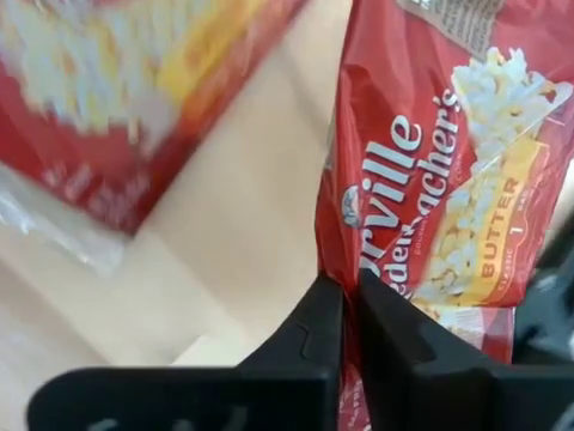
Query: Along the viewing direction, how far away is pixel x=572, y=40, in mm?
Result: 119 millimetres
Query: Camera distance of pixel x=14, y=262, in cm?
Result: 13.4 centimetres
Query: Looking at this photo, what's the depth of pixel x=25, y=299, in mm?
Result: 137 millimetres
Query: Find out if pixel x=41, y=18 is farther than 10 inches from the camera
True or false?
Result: False
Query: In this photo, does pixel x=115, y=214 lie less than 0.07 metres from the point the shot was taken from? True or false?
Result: False
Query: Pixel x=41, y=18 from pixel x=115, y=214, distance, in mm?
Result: 66 millimetres
